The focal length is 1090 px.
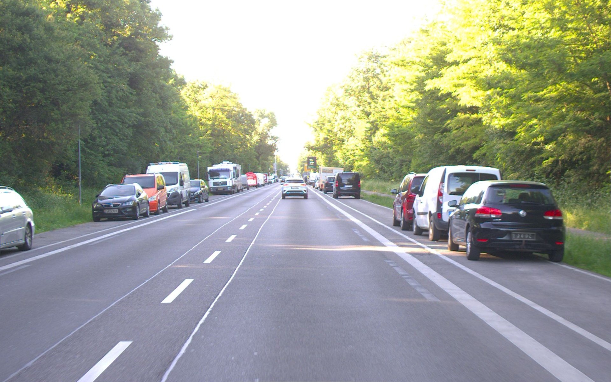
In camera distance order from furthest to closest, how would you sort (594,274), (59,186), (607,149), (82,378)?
(59,186), (607,149), (594,274), (82,378)

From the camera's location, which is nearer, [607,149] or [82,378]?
[82,378]

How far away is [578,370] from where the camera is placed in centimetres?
859

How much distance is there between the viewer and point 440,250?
21.8 m

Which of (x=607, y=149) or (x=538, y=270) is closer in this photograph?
(x=538, y=270)

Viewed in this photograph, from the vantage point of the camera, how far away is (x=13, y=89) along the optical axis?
49.2 metres

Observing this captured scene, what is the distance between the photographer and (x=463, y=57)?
6161cm

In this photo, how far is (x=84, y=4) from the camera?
73554mm

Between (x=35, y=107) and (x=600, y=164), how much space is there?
85.9ft

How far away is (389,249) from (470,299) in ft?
28.3

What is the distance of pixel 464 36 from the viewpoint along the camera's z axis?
67.1 m

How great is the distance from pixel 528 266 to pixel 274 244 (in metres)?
6.57

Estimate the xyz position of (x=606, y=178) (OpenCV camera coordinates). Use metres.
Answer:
(11.30, -0.32, 40.65)

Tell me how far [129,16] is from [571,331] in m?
70.6

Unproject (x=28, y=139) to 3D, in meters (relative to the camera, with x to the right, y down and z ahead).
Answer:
(-13.04, -2.22, 51.66)

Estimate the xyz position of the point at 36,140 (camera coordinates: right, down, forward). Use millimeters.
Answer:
(-13694, -2381, 55824)

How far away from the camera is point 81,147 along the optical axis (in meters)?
62.9

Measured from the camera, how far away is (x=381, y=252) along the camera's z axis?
20.7 meters

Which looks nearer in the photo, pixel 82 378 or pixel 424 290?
pixel 82 378

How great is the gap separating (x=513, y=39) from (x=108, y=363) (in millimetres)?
37932

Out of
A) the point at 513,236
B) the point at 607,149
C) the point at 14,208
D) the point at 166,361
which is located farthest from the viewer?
the point at 607,149

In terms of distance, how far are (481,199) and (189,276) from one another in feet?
22.6

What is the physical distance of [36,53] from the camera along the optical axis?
51.5 m
